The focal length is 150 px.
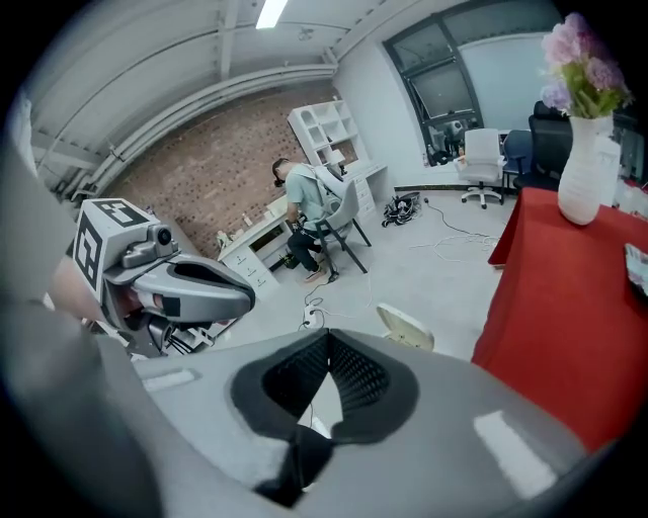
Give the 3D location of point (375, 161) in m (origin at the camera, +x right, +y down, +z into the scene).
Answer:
(0.750, -1.475, 2.147)

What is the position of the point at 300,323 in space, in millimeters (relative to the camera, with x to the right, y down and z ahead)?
(-242, 608, 1271)

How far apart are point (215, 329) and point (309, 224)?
68.59 inches

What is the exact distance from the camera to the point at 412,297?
3.286 ft

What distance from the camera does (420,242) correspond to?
4.587 ft

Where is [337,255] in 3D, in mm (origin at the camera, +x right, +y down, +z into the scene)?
(124, 12, 1879)

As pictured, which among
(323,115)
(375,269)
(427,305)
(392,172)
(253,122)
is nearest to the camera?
(427,305)

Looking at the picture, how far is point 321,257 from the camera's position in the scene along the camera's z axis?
76.87 inches

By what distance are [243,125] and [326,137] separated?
1212 mm

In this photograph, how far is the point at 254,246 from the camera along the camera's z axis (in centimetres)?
210.0

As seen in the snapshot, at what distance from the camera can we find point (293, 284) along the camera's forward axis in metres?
1.801

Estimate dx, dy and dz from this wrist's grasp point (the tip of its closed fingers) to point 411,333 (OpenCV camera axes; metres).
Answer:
(0.250, 0.176, 0.276)

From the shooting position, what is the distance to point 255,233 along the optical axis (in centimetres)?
160.1

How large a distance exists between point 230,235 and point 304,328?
164.3 centimetres

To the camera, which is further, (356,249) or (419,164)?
(419,164)

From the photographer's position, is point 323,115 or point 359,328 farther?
point 323,115

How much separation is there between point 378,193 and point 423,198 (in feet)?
2.926

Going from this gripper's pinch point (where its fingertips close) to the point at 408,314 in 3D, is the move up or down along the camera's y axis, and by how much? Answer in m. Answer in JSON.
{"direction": "down", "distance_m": 0.349}

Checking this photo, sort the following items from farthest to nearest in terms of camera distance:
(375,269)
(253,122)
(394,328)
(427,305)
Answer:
(253,122) → (375,269) → (427,305) → (394,328)

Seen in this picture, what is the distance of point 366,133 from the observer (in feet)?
7.478

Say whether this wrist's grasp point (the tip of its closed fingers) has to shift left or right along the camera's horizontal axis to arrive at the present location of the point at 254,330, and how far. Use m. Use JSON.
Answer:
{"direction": "left", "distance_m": 0.764}

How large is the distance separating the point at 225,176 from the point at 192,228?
32.27 inches

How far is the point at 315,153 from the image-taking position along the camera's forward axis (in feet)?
6.477

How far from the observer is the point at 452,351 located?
613 mm

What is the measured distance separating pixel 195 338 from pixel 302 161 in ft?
9.499

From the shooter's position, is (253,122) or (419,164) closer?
(253,122)

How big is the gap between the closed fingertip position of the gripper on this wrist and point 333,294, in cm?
131.7
